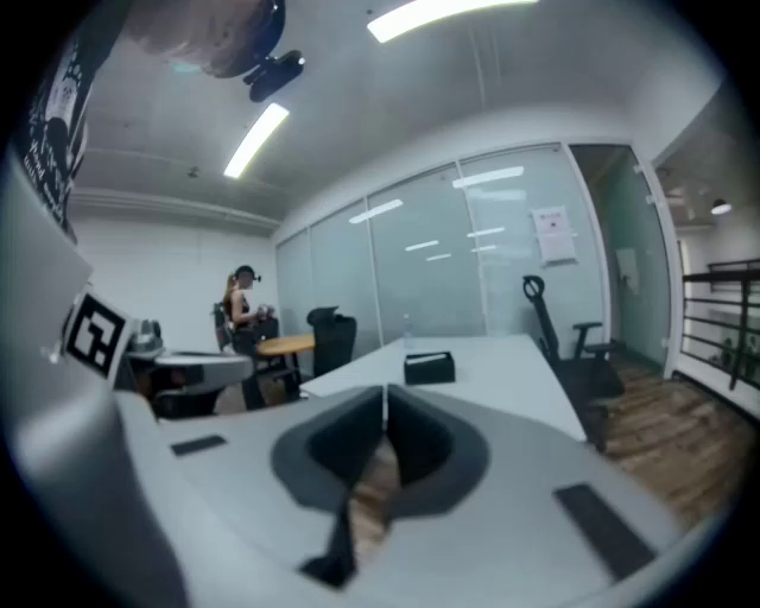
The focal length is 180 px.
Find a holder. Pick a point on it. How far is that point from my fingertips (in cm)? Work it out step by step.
Where the fingertips would meet: pixel (374, 384), depth ≈ 10.7 cm
Holder: pixel (428, 369), depth ≈ 65.2 cm
Forward = object depth − fingertip depth = 65.2 − 10.7 = 54.5 cm
Right of the fingertips ≈ 17.2 cm
Down from the fingertips ≈ 21.3 cm
Total distance = √(forward² + right² + down²) = √(54.5² + 17.2² + 21.3²) = 61.0 cm
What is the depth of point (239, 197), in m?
2.689
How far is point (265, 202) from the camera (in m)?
3.110
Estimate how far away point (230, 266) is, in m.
2.669
